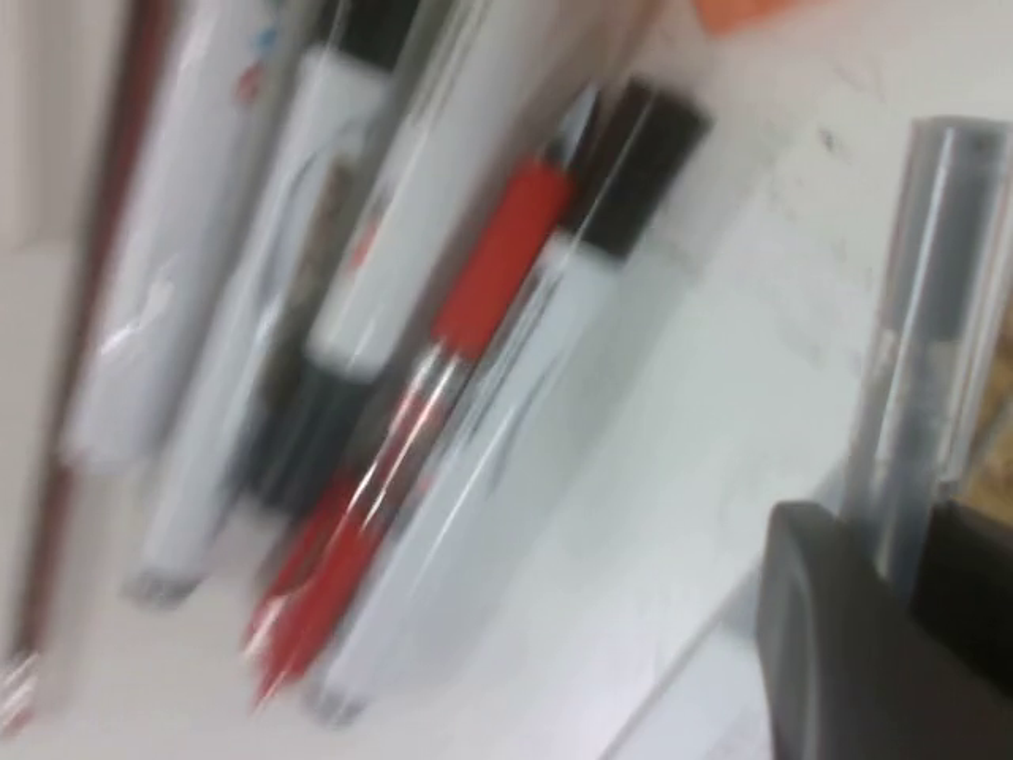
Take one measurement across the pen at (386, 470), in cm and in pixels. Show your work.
True span: about 15.0 cm
Edges: (261, 699), (595, 90)
Apparent span = sqrt((595 - 261)^2 + (699 - 90)^2) = 695 px
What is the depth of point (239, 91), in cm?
17.4
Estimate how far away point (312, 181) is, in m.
0.18
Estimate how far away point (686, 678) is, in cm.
22.9
